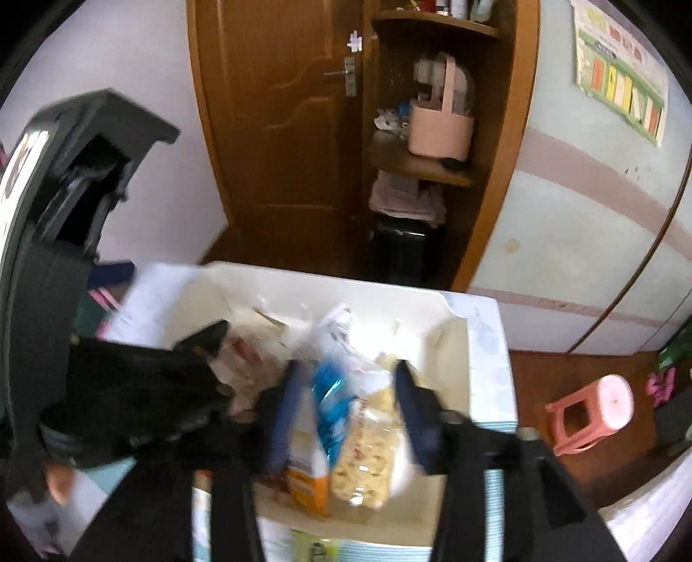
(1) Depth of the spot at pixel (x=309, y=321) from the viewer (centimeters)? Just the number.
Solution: 34.6
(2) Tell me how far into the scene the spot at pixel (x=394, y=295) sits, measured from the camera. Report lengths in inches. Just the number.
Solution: 11.1
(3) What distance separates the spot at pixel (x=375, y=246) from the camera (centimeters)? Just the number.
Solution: 107.1
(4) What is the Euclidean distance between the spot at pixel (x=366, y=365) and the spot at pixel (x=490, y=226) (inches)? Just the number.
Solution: 21.6
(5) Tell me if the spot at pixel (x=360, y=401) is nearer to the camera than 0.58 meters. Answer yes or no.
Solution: yes
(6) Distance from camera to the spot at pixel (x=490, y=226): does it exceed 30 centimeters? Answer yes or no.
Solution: yes
